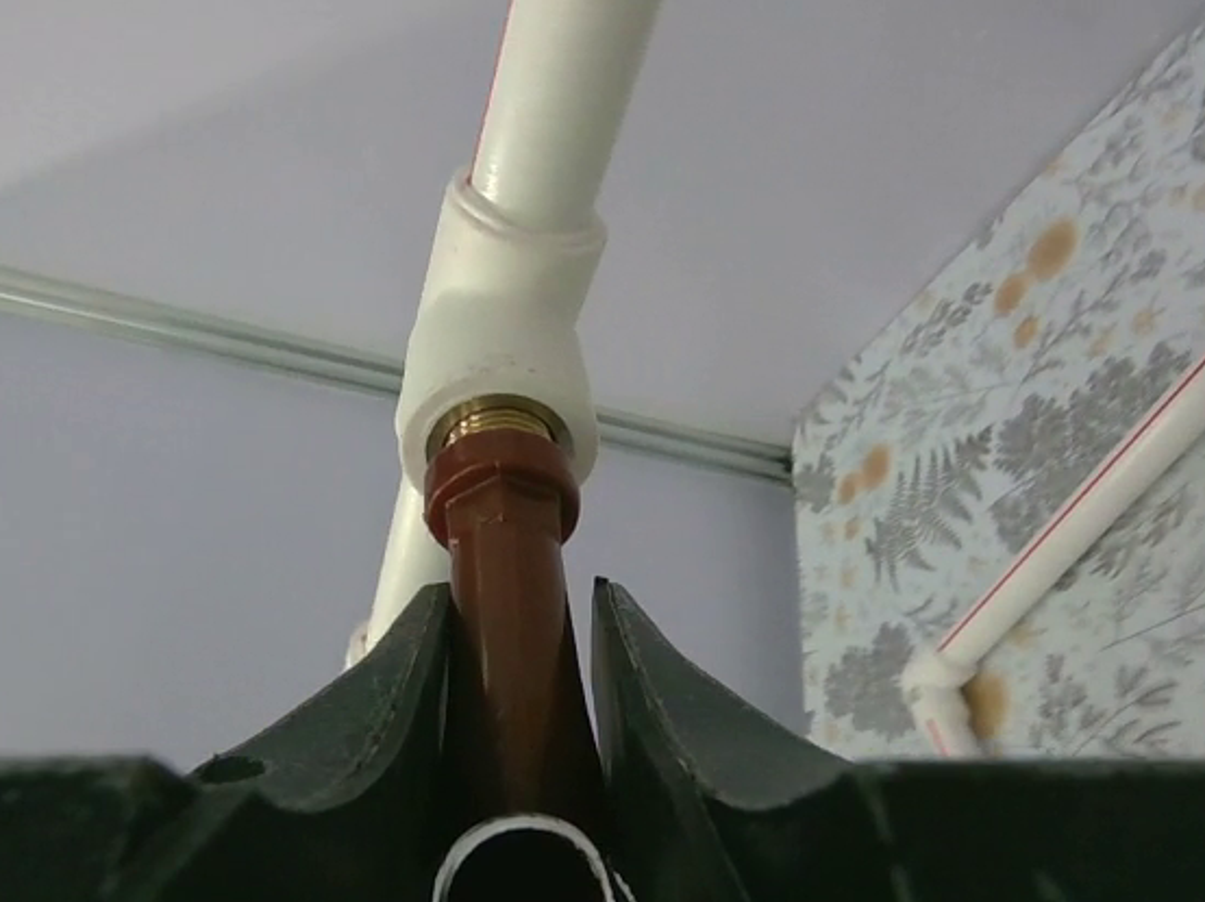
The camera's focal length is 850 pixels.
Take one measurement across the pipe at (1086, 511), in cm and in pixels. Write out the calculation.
Real span ≈ 26.5 cm
Endpoints: (925, 736), (1193, 363)
Apparent span = √((1193 - 925)² + (736 - 363)²) = 459 px
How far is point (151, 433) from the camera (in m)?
0.772
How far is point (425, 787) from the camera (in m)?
0.092
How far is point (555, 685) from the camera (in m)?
0.113
